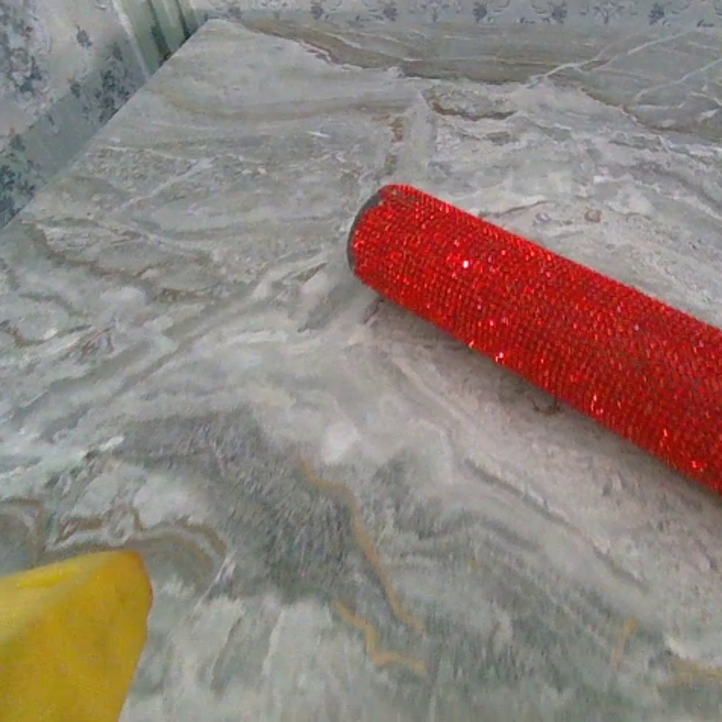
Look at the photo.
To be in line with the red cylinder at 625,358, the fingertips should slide 1.9 in to the right.
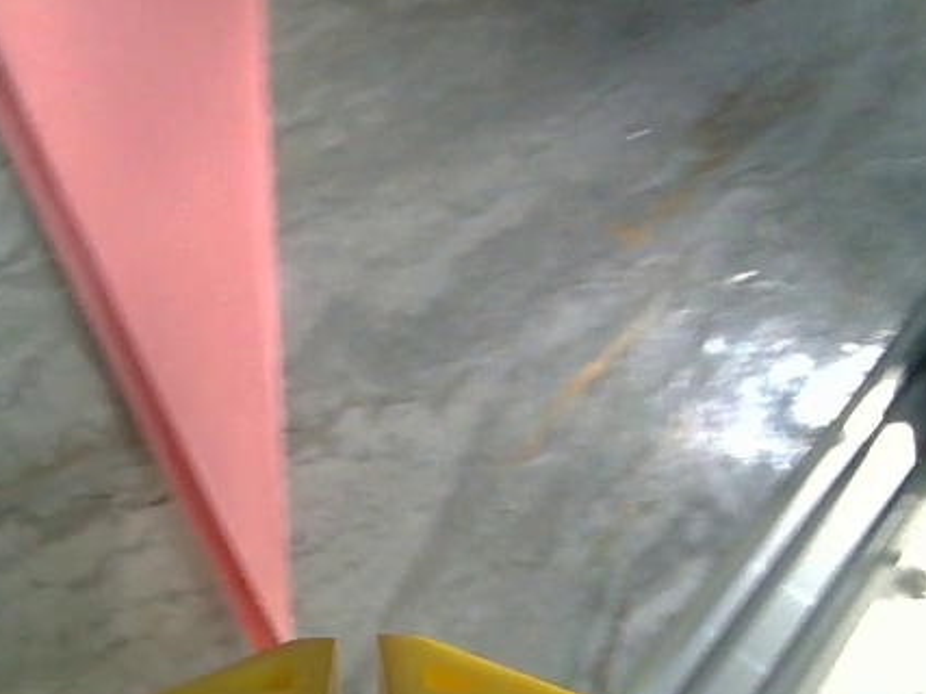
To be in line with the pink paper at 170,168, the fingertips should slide 0.8 in to the left.
